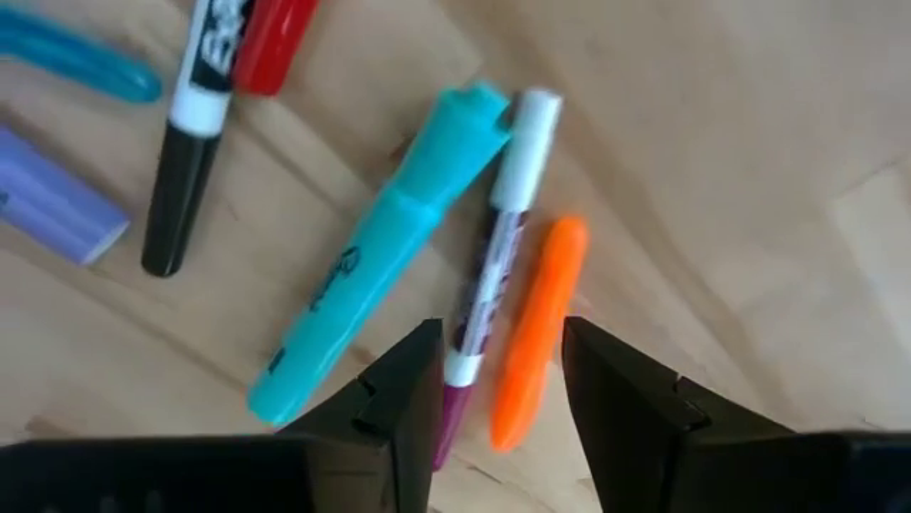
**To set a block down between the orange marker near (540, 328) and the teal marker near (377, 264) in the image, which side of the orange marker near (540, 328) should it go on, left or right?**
left

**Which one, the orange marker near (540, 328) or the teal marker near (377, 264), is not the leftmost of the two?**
the orange marker

